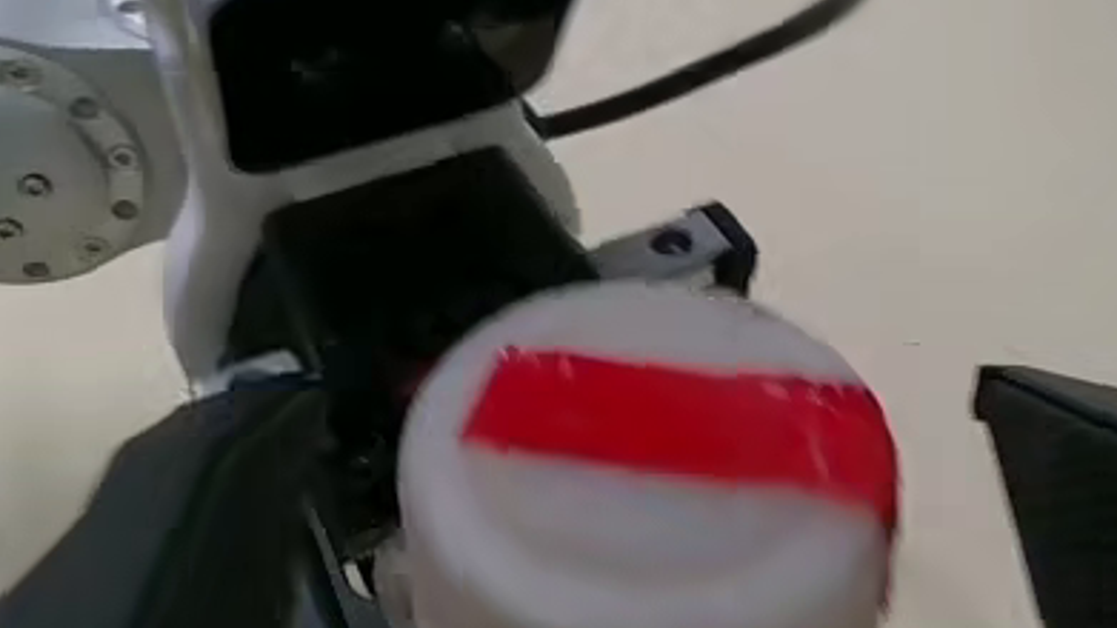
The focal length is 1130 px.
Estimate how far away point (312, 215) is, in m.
0.15
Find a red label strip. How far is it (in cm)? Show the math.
Location: (672, 421)
Opposite edges: (493, 378), (895, 461)
Apparent size = √((895 - 493)² + (461 - 378)²) = 410 px
Actual size ≈ 3.5 cm
Depth = focal length × actual size / apparent size = 1130 × 3.5 / 410 = 9.6 cm
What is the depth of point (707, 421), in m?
0.09
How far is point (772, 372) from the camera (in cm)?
9.8
